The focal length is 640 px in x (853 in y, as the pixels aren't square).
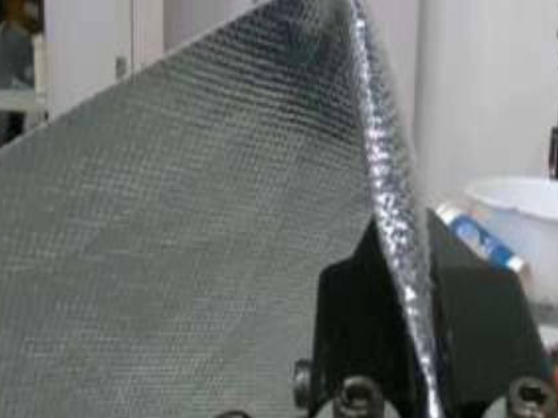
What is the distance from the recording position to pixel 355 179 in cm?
16.5

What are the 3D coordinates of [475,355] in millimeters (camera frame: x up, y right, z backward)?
(-18, 32, -103)

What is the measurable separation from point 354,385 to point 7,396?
11.4 cm

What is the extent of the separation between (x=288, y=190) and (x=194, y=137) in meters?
0.03

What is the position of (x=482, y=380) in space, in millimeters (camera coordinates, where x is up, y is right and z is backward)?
(-20, 32, -98)

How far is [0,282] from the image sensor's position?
17.0 centimetres

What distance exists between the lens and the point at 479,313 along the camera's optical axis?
0.11m

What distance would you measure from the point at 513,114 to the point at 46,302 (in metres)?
1.20

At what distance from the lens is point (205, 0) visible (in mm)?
1293

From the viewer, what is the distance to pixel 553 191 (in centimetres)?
86.8

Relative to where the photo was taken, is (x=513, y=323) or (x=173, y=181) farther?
(x=173, y=181)

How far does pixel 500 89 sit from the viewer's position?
1273 millimetres

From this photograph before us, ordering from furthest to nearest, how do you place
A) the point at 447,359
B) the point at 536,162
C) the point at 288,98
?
the point at 536,162, the point at 288,98, the point at 447,359

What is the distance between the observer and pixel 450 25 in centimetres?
142.3

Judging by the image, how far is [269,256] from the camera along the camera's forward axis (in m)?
0.17

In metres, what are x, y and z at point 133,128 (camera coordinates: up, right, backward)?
(0.015, -0.035, -0.164)

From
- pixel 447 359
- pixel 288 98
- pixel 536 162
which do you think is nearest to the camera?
pixel 447 359

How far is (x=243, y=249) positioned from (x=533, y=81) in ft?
3.76

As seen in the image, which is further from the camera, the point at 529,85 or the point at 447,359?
the point at 529,85

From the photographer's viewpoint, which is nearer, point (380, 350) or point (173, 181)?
point (380, 350)

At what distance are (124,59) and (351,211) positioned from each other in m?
1.07

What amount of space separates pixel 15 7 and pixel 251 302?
378.9cm

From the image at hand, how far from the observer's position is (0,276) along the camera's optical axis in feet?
0.56
